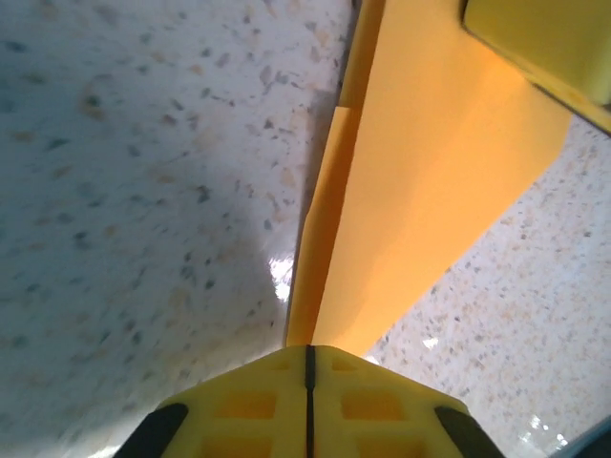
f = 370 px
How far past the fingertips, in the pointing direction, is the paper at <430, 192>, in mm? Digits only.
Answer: 35
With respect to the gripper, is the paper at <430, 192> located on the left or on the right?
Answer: right
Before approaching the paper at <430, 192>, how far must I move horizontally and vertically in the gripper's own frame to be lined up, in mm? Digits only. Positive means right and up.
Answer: [35, 33]
